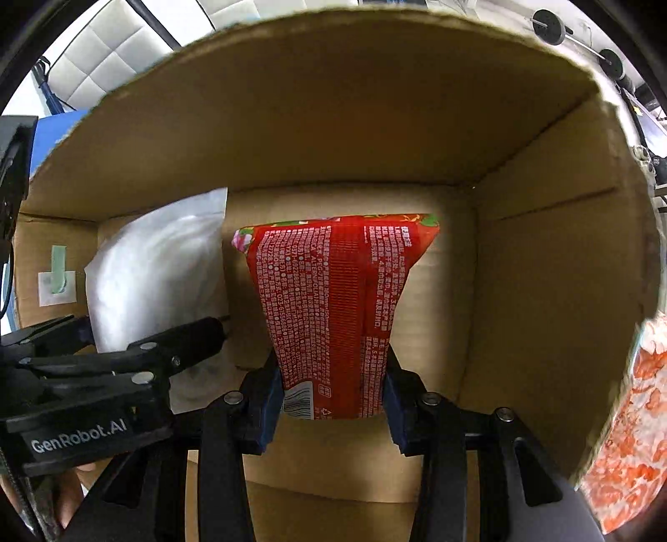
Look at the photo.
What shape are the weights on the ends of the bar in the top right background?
They are round, like discs.

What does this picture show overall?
A black robotic gripper reaches into an open container and holds a packet with printed text, with a whitish pouch beside it.

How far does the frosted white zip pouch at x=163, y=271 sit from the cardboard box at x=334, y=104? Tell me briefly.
My estimate is 10.9 centimeters.

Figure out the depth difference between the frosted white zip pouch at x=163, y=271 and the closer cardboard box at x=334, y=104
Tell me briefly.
It's 4.1 centimeters deeper.

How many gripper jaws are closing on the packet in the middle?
Two jaws

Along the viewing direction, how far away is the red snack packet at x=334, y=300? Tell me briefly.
Close to 8.1 centimeters.

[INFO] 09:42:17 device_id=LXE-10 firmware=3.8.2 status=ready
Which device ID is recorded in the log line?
LXE-10

